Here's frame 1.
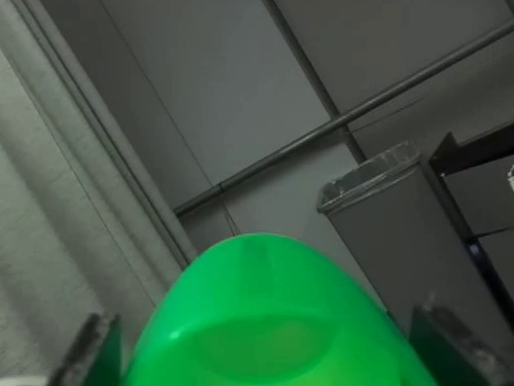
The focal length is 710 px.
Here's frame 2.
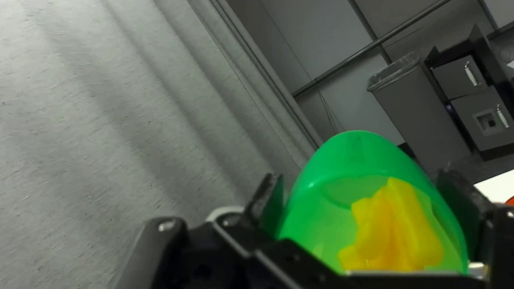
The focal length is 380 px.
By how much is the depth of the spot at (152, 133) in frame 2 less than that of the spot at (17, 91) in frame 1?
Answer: 0.57 m
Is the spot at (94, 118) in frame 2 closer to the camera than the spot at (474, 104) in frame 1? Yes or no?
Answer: Yes
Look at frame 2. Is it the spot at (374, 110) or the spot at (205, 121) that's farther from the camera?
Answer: The spot at (374, 110)
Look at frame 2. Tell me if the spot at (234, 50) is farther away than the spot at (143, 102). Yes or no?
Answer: Yes
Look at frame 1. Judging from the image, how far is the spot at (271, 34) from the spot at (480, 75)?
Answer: 0.78 m
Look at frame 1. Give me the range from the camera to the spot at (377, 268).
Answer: 2.56 m
